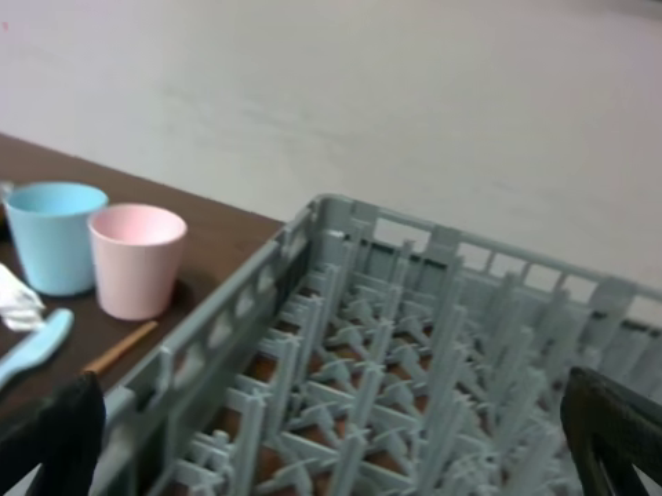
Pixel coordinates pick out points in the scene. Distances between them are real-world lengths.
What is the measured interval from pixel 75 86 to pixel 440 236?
58.4 cm

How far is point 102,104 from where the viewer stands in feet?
2.200

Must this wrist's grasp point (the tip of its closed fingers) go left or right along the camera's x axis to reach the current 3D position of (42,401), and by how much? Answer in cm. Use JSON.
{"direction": "left", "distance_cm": 5.1}

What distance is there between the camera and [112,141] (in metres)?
0.690

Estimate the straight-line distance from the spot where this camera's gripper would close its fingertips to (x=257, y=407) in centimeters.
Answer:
14.5

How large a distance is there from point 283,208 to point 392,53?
25.7cm

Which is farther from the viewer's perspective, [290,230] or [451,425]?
[290,230]

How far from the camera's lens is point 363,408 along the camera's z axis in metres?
0.337

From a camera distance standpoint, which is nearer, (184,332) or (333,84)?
(184,332)

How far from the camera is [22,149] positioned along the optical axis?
0.694 metres

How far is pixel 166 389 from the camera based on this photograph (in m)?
0.236

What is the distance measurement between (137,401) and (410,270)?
359 mm

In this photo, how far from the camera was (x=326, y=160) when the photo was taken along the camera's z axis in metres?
0.612

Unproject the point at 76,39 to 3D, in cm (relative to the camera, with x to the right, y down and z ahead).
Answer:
(-36.7, -30.2, 64.2)

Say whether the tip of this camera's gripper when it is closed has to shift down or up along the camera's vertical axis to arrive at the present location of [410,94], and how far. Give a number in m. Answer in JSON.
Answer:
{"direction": "up", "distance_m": 0.225}

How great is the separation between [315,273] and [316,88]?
24.6 centimetres

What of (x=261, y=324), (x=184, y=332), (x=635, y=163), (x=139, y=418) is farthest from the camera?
(x=635, y=163)

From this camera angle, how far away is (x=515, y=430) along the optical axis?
1.050ft

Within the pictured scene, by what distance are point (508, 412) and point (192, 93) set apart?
0.556 m

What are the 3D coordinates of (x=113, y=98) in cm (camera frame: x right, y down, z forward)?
(-32.2, -22.2, 66.3)

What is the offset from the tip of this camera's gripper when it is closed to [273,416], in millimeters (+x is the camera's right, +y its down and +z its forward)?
(-40, 81, 211)

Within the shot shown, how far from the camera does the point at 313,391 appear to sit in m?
0.351

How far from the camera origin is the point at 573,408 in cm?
8.5

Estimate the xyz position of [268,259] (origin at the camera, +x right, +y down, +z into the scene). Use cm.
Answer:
(-4.9, 0.9, 35.1)

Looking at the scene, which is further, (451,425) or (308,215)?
(308,215)

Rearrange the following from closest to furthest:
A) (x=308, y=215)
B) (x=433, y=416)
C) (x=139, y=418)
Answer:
(x=139, y=418) → (x=433, y=416) → (x=308, y=215)

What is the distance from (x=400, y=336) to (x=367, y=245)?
0.118 meters
